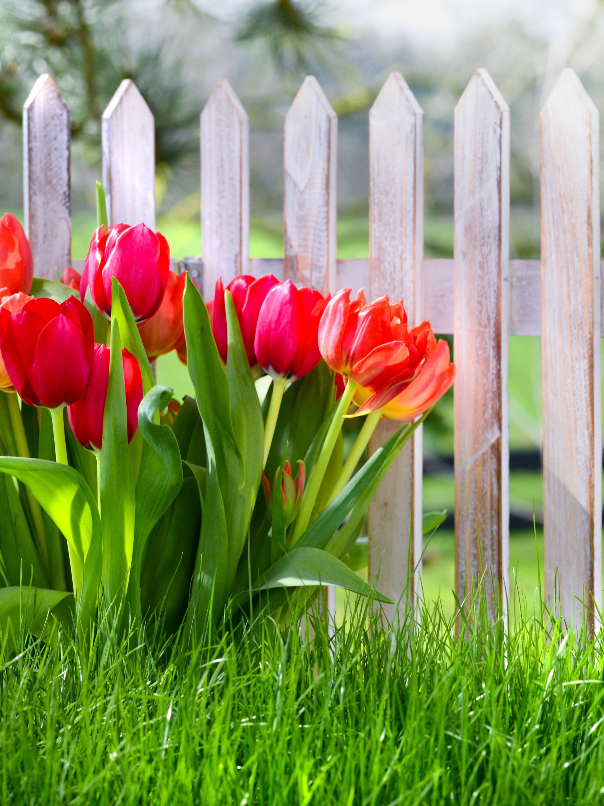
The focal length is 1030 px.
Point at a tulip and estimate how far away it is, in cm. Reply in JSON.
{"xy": [98, 396], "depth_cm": 59.8}
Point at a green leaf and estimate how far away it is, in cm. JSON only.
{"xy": [116, 482], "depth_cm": 61.1}
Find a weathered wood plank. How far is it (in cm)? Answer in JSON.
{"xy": [404, 286], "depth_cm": 88.5}
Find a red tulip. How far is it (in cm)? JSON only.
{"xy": [372, 343], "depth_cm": 62.7}
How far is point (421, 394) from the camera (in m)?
0.684
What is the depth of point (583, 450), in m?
0.871
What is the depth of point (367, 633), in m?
0.642
